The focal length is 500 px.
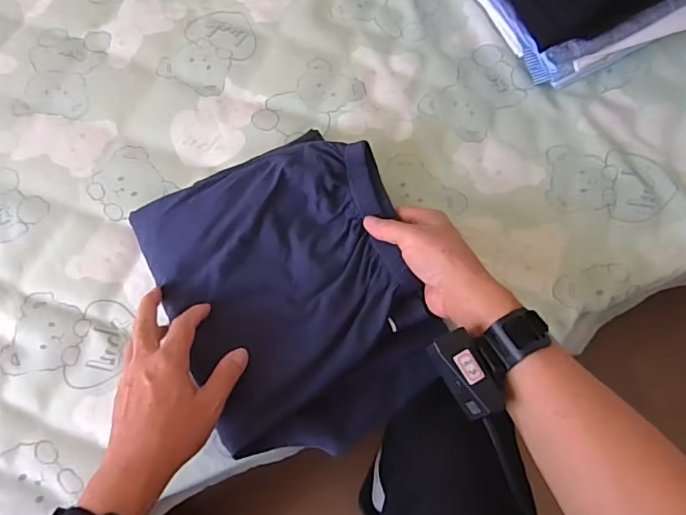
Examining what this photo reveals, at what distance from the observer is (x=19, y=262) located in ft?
1.789

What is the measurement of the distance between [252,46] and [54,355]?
44.4 cm

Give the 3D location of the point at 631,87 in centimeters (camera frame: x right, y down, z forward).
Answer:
(36.7, -21.6, 65.2)

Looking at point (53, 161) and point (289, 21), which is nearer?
point (53, 161)

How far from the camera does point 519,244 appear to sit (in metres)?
0.570

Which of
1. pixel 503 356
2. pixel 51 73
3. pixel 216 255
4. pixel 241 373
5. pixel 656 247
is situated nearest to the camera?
pixel 503 356

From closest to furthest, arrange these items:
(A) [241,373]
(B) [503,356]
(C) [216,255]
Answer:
1. (B) [503,356]
2. (A) [241,373]
3. (C) [216,255]

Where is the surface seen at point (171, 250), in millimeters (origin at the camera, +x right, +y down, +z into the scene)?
(-177, -8, 516)

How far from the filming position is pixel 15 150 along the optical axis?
0.595 meters

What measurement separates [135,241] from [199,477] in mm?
254

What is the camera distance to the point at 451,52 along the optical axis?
2.196 feet

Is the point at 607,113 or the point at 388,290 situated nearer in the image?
the point at 388,290

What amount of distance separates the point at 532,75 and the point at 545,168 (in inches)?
5.23

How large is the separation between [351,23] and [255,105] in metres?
0.184

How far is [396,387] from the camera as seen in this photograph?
0.504m

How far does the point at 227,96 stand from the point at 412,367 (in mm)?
399

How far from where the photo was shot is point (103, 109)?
0.621m

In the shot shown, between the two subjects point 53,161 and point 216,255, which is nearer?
point 216,255

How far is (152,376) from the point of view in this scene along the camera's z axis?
406 millimetres

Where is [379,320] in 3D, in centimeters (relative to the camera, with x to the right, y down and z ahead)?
(3.4, 5.9, 47.8)

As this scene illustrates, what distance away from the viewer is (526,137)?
0.622m

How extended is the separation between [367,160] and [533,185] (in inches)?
8.00

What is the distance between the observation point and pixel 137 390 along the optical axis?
0.405 meters
